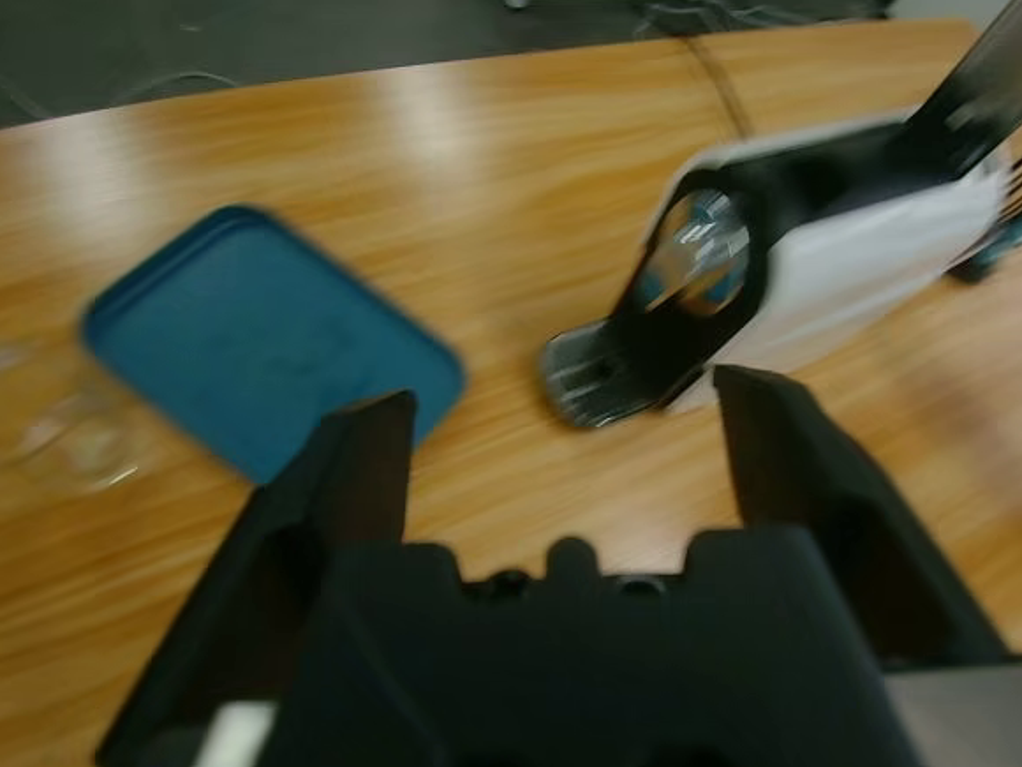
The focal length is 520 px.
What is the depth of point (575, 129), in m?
0.530
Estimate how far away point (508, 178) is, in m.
0.491
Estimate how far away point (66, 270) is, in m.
0.374
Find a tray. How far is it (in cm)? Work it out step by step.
Position in the image: (266, 337)
Edges: (205, 445), (339, 266)
Apparent size = √((339 − 205)² + (445 − 266)²) = 224 px
Actual size ≈ 16.9 cm
Depth = focal length × actual size / apparent size = 520 × 16.9 / 224 = 39.2 cm
